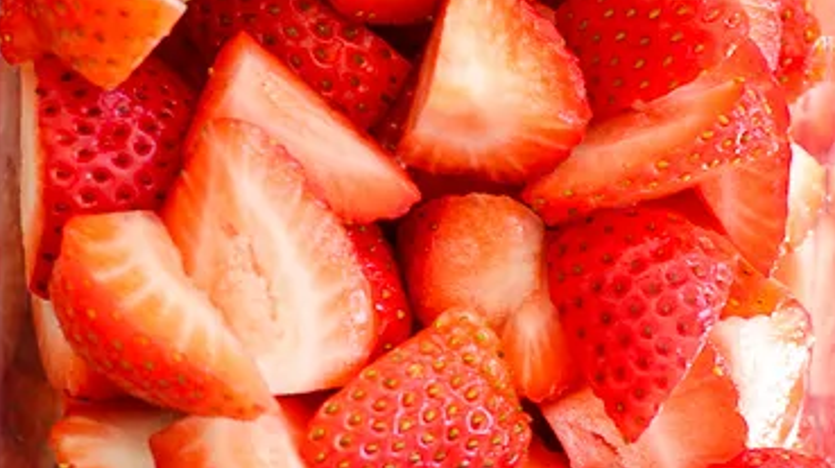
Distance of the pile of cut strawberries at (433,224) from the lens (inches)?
Maybe 15.4 in.
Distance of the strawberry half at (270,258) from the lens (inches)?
Maybe 14.9 in.
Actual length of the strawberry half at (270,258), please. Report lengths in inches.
That's around 1.6 in.
